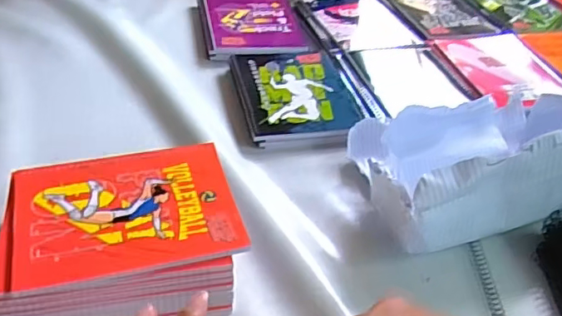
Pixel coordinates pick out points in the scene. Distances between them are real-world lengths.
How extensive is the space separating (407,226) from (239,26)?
509 millimetres

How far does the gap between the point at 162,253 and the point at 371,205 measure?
9.69 inches

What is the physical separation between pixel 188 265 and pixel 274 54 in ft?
1.457

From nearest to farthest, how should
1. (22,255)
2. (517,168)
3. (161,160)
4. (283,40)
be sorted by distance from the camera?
1. (22,255)
2. (517,168)
3. (161,160)
4. (283,40)

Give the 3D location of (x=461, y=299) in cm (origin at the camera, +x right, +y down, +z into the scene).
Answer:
(17.6, 13.8, 52.3)

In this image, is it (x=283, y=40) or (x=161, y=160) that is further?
(x=283, y=40)

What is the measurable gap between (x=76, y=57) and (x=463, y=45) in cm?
62.5

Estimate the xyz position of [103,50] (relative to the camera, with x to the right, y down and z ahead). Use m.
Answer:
(-0.273, -0.166, 0.829)

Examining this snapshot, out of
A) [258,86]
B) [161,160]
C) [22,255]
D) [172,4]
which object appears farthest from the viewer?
[172,4]

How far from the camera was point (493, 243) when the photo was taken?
1.903ft

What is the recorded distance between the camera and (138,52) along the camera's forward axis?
0.837 meters

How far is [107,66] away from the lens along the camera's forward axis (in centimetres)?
79.1

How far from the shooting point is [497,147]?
0.695 metres

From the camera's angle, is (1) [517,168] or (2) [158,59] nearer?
(1) [517,168]

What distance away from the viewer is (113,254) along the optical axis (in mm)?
471

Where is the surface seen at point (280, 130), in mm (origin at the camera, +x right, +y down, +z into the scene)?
(-1, -35, 686)

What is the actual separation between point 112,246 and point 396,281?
274 mm

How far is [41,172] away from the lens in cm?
53.1

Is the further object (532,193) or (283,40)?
(283,40)

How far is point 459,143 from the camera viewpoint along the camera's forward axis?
67.8 cm

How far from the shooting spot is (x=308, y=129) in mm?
688

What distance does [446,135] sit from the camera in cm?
66.7

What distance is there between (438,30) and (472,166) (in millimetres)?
556
